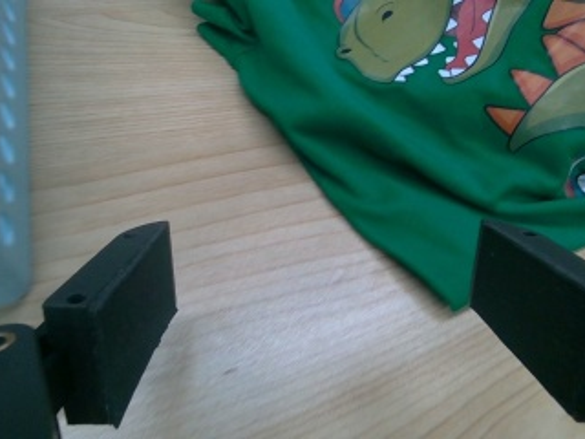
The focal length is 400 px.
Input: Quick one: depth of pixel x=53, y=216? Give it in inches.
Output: around 5.5 in
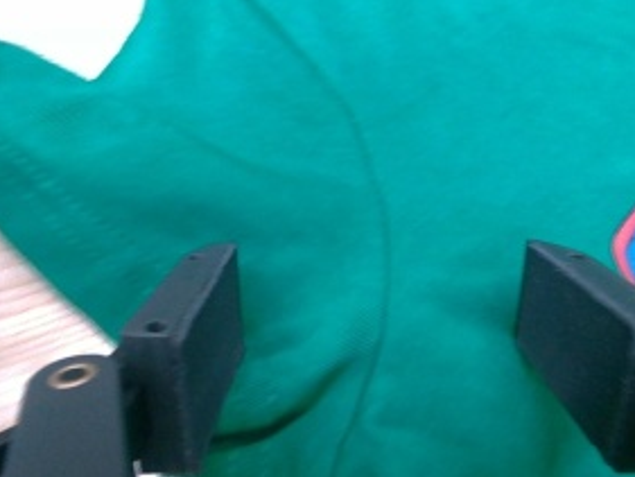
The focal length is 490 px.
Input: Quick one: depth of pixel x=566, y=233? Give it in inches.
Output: around 4.3 in
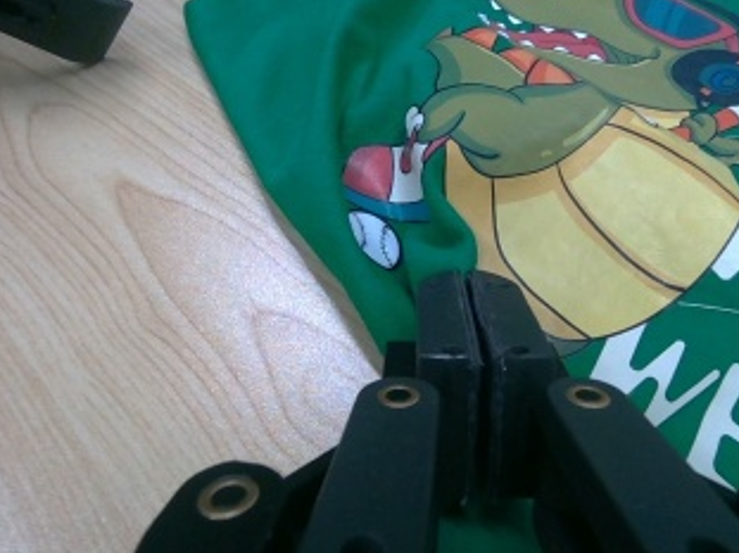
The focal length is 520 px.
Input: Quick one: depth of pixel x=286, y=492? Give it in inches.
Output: around 2.3 in
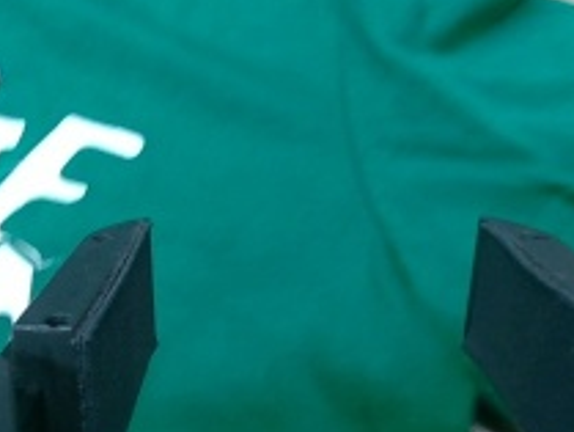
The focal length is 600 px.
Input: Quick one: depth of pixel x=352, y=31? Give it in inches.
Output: around 7.3 in
